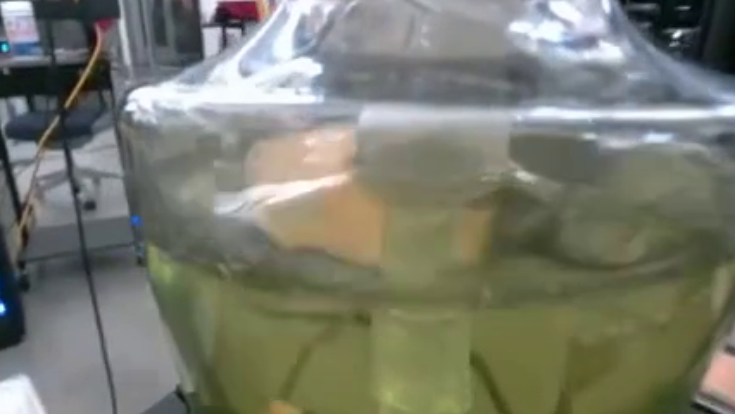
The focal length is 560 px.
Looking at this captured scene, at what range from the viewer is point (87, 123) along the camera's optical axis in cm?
282.9

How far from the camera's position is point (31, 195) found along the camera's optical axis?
2.863m

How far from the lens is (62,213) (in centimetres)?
297.4

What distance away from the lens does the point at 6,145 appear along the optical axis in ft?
8.087

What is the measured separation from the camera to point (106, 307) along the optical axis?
2292 millimetres

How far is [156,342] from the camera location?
206.5 cm

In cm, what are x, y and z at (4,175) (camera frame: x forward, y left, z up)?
(247.3, 168.4, 15.0)

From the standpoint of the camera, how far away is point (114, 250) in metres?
2.717

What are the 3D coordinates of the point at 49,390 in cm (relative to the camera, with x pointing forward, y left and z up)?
(178.0, 107.9, -62.2)

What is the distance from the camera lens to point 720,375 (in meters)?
0.535

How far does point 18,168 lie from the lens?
282.4 centimetres

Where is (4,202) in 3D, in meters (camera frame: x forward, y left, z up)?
(2.512, 1.715, 0.022)
